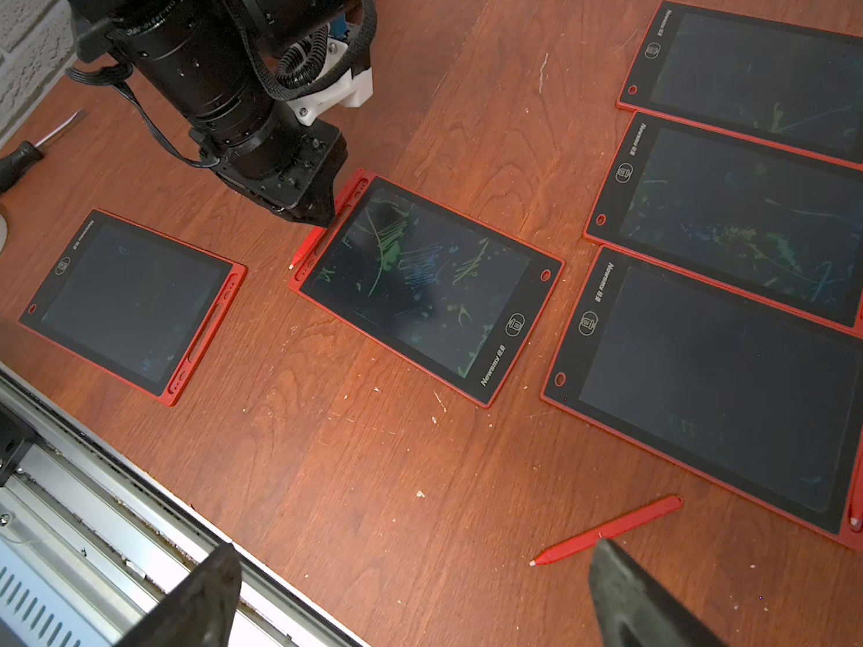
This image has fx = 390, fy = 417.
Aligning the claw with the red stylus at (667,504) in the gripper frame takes 17.5 centimetres right and 13.4 centimetres down.
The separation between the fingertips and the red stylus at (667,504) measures 26.3 centimetres.
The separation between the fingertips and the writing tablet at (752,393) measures 32.4 centimetres.
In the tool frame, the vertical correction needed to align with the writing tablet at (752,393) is 7.7 centimetres down.
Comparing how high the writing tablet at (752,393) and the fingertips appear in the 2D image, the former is higher.
